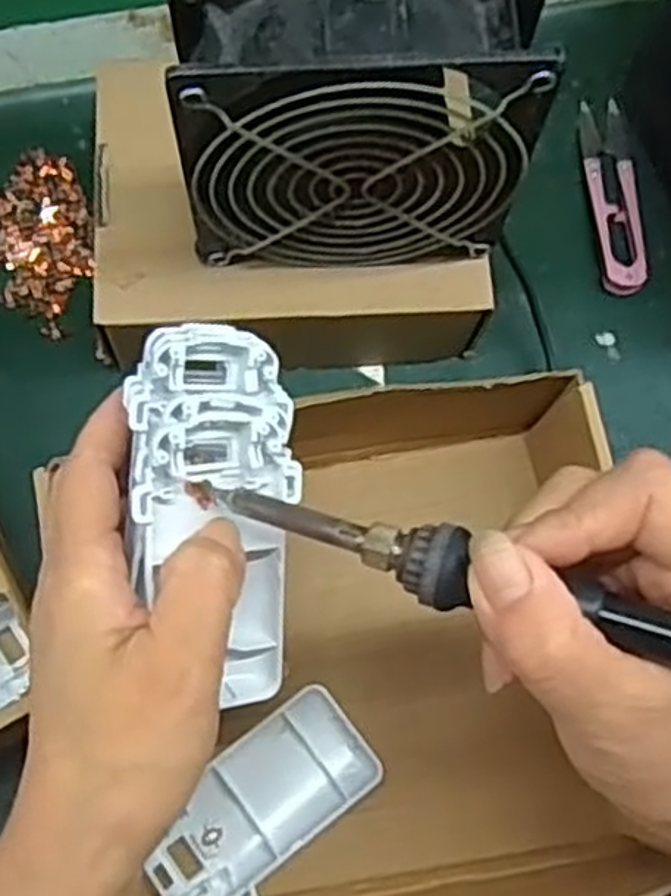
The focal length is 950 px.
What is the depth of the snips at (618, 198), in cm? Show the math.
Opposite edges: (586, 103), (618, 298)
Physical size ≈ 9.4 cm
Apparent size = √((618 − 586)² + (298 − 103)²) = 198 px
Depth = focal length × physical size / apparent size = 950 × 9.4 / 198 = 45.1 cm
